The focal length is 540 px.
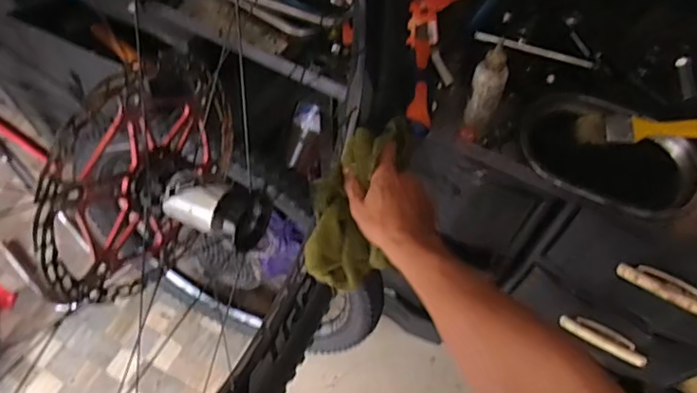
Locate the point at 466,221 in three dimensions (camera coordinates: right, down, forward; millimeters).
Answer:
(183, 38, 843)

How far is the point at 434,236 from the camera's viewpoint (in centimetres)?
57.9

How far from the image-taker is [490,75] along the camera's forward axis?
2.058 feet

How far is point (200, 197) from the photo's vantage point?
1.313ft

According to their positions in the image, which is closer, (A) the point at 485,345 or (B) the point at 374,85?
(A) the point at 485,345

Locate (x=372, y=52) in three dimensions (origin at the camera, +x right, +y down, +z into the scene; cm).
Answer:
(2.7, -16.0, 59.6)

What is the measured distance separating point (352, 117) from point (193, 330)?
40.01 inches

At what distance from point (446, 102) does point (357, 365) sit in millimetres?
838

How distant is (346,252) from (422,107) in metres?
0.20

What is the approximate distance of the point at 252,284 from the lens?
3.774 ft

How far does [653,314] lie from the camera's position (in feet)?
2.64

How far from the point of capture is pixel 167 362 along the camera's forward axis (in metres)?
1.42

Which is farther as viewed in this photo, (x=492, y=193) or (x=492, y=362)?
(x=492, y=193)

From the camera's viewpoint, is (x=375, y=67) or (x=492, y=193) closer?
(x=375, y=67)

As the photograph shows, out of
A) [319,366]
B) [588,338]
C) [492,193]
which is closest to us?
[492,193]

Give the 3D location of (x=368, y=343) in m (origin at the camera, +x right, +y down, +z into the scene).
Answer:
(0.051, 0.361, 1.374)

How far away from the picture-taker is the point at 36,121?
61.66 inches

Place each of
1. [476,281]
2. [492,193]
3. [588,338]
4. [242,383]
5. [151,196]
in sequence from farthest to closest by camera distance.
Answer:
[588,338], [492,193], [242,383], [476,281], [151,196]

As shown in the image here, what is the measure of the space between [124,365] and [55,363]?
165mm

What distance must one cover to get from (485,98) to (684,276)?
36.4 centimetres

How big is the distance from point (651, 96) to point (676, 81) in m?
0.05

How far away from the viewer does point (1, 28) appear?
3.882 feet

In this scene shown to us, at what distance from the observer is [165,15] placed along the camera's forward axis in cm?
77.5
